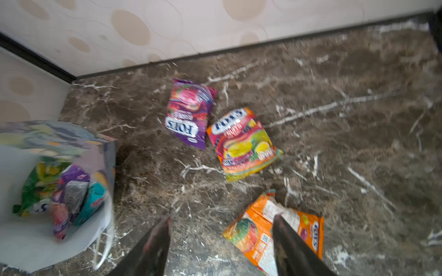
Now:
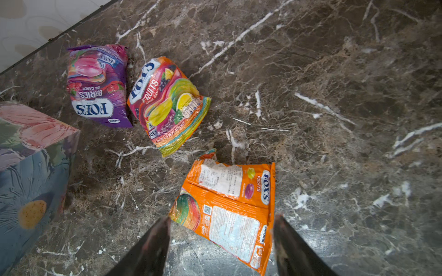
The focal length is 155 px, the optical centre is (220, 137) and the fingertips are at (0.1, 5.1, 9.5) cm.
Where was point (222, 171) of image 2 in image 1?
[284, 211]
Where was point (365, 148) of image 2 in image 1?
[403, 230]
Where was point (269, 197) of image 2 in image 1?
[318, 245]
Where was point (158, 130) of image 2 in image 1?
[234, 161]
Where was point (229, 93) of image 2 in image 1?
[292, 149]
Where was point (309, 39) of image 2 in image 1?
[365, 132]
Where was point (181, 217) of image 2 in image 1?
[236, 237]
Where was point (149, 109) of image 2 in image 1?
[229, 143]
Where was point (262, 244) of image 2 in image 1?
out of view
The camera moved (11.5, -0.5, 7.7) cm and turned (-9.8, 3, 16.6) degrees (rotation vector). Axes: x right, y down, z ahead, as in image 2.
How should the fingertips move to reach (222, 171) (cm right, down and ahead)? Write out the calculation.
Same point in image 1: (284, 211)
Lens distortion: small
Corrected for the turn = (284, 211) rotated by (9.8, -3, -16.6) degrees = (285, 162)
Parallax in x = 285 - 222 = 63 px
Pixels from centre = 285 - 220 = 65 px
Depth = (focal length × move right - pixels from centre × move ahead) / parallax = (155 × 11.5 - 65 × 7.7) / 63 = (1782.5 - 500.5) / 63 = 1282 / 63 = 20.3 cm
Right of the camera ≈ 0.3 cm
Down from the camera ≈ 4.2 cm
From the fingertips = (right, down, depth) - fingertips = (0.3, 4.2, 20.3) - (0.1, 5.1, 9.5) = (0.2, -0.9, 10.8) cm
Between the fingers? no
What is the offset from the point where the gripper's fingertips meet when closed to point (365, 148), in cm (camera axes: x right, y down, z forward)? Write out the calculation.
Same point in image 1: (403, 230)
Lens distortion: small
Corrected for the turn = (403, 230) rotated by (9.8, -3, -16.6) degrees = (389, 146)
Parallax in x = 389 - 365 = 24 px
Pixels from centre = 389 - 220 = 169 px
Depth = (focal length × move right - pixels from centre × move ahead) / parallax = (155 × 11.5 - 169 × 7.7) / 24 = (1782.5 - 1301.3) / 24 = 481.2 / 24 = 20.1 cm
Right of the camera ≈ 19.0 cm
Down from the camera ≈ 1.3 cm
From the fingertips = (right, down, depth) - fingertips = (19.0, 1.3, 20.1) - (0.1, 5.1, 9.5) = (18.9, -3.8, 10.6) cm
Between the fingers? no
